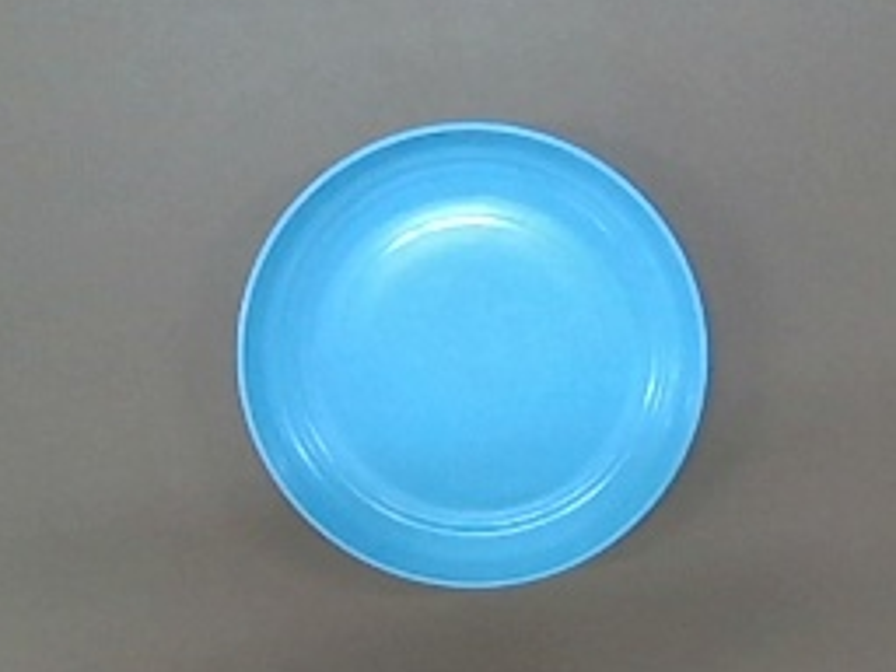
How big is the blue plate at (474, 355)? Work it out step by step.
Actual span ≈ 19.9 cm
Edges: (236, 355), (708, 355)
Apparent span = 708 - 236 = 472 px
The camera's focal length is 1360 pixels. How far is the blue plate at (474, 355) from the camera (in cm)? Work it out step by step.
Depth = focal length · actual span / apparent span = 1360 · 19.9 / 472 = 57.3 cm
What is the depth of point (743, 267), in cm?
59.3
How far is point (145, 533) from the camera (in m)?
0.607
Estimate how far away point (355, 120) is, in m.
0.574
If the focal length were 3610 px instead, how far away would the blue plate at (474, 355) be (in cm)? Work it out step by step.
Depth = focal length · actual span / apparent span = 3610 · 19.9 / 472 = 152.2 cm
